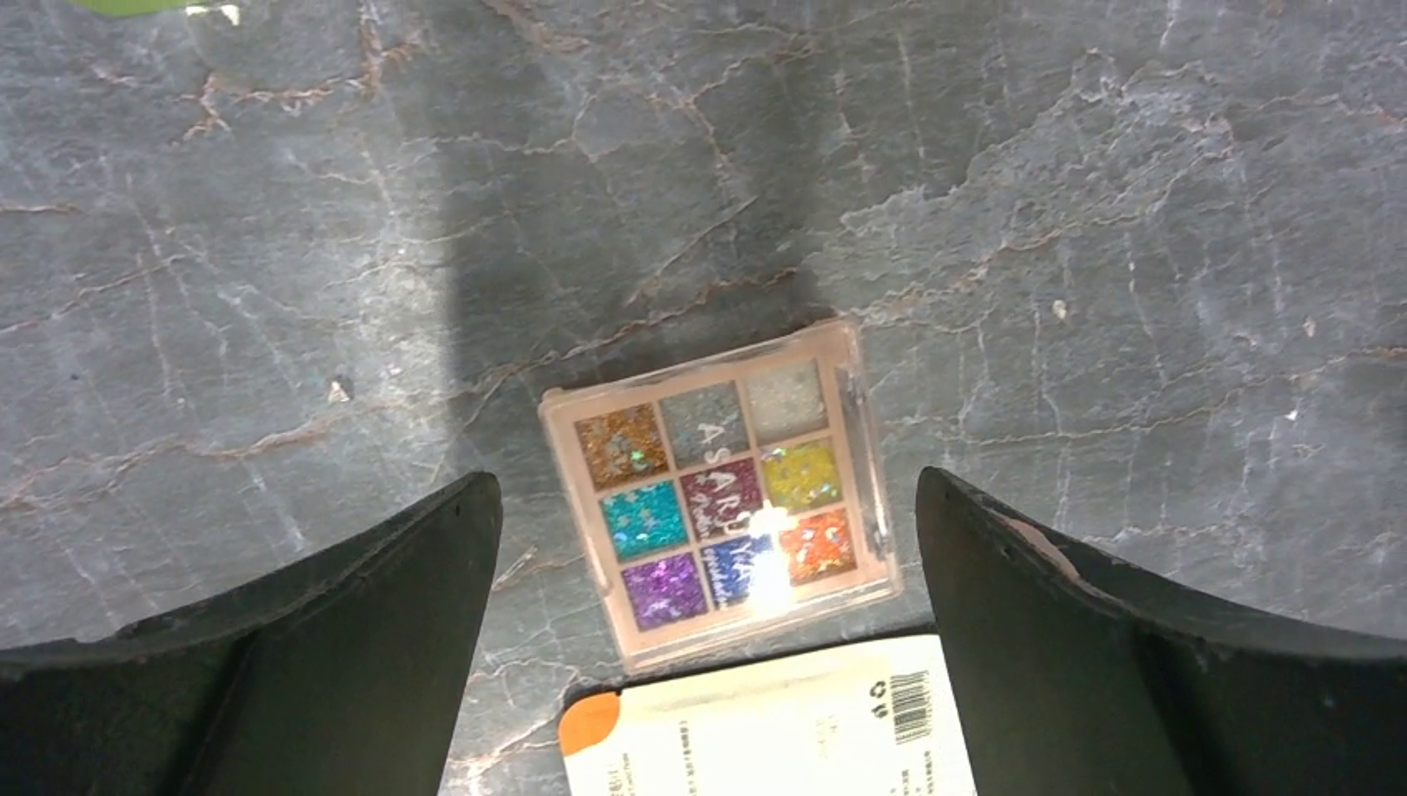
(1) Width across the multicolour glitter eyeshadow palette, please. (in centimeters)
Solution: I'd estimate 7.4 cm.
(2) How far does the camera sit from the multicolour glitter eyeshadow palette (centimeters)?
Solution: Maybe 16.8 cm.
